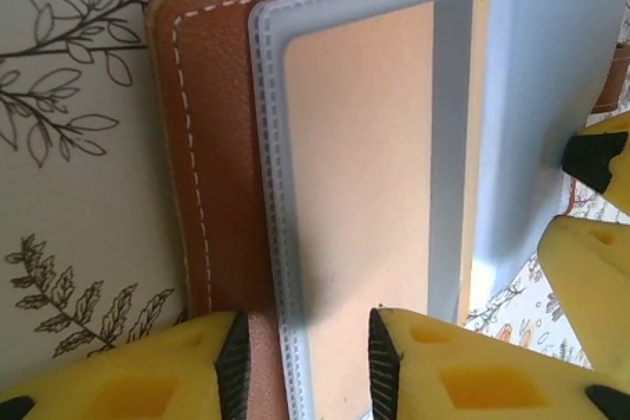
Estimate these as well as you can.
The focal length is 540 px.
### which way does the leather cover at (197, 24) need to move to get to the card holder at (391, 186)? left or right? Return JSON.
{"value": "right"}

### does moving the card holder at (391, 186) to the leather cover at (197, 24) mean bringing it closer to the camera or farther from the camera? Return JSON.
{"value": "closer"}

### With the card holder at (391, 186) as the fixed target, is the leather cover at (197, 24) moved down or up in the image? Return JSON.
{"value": "down"}

